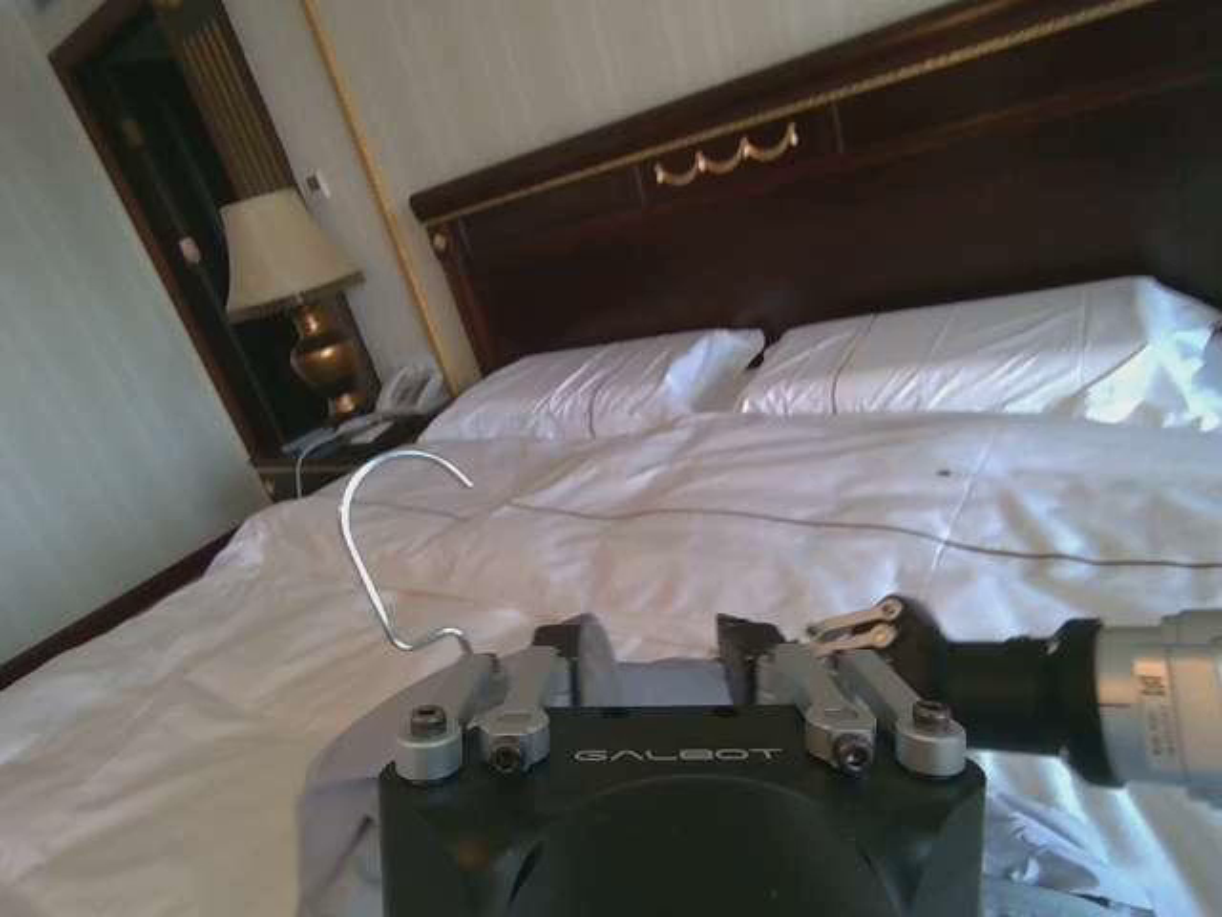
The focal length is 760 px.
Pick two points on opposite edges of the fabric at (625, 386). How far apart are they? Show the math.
Actual size ≈ 77.4 cm
Endpoints: (442, 415), (742, 369)
Size in the image = sqrt((742 - 442)^2 + (415 - 369)^2) = 304 px
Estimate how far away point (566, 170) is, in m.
1.88
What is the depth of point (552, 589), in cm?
98.6
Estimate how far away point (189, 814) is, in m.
0.82
